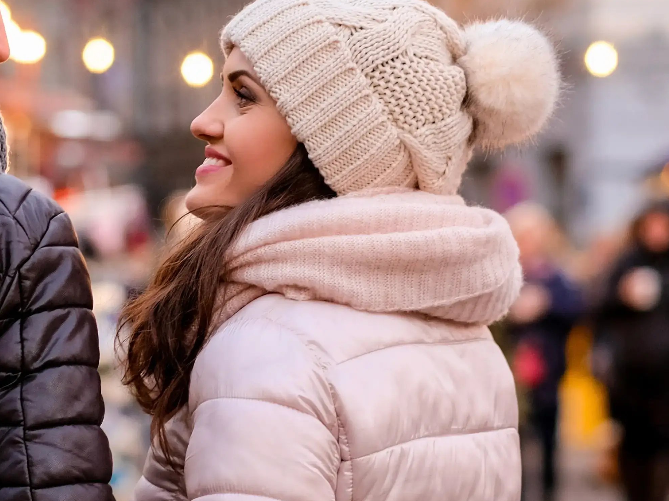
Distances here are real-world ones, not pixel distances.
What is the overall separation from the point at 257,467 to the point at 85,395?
0.25m

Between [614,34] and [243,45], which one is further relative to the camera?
[614,34]

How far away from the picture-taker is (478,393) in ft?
10.9

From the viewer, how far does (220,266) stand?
327cm

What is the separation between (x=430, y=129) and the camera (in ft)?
11.1

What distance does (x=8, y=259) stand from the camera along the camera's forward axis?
2.83 m

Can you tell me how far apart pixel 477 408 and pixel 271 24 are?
55 centimetres

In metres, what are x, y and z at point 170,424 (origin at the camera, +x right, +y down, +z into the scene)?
(-0.20, 0.22, 3.28)

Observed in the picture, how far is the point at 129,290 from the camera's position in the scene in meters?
11.2

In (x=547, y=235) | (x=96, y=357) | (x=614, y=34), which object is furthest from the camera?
(x=614, y=34)

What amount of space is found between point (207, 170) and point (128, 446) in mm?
7984

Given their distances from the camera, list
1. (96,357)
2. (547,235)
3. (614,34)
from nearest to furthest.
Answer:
(96,357)
(547,235)
(614,34)

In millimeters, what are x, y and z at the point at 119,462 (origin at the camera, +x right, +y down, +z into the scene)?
(-912, 901, 11145)

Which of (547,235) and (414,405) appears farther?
(547,235)

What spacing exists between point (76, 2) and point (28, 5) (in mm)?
5472

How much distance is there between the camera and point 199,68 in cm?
1729

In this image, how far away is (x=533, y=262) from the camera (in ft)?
59.4

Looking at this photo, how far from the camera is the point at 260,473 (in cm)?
301

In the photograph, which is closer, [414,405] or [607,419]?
[414,405]

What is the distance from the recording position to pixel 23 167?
27720 millimetres

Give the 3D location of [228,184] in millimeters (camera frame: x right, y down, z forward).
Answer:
(-138, -86, 3403)

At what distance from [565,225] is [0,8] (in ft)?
94.8

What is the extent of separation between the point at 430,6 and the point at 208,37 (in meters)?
49.0
